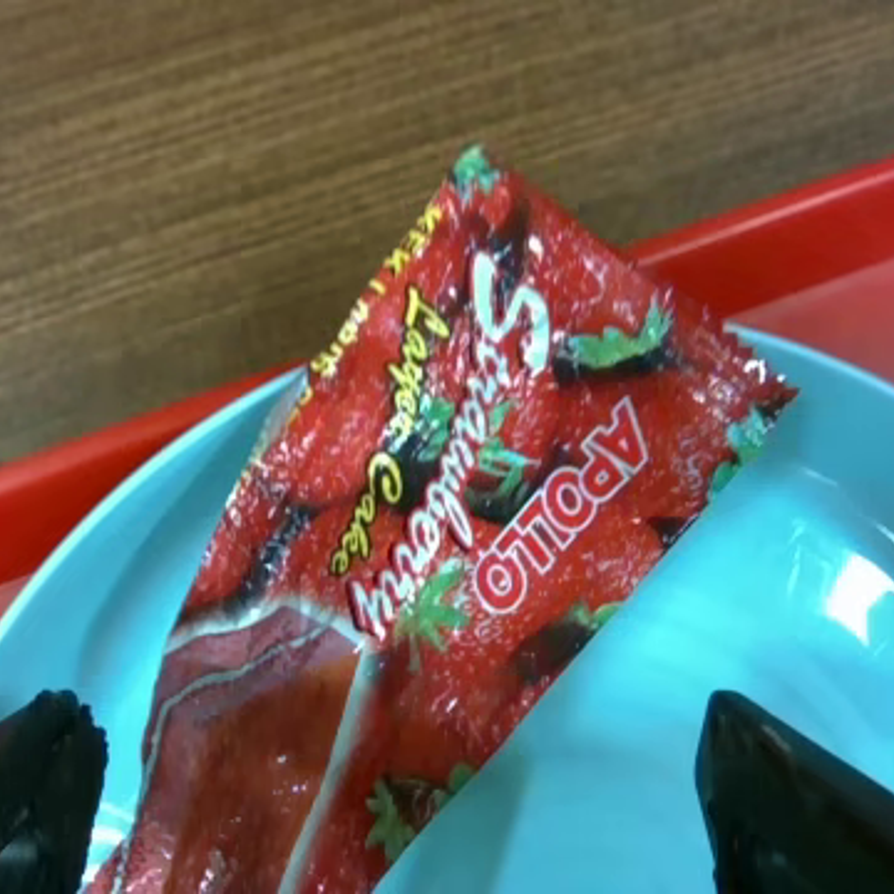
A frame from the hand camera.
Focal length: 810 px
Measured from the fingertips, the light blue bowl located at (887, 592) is 8.3 centimetres away.
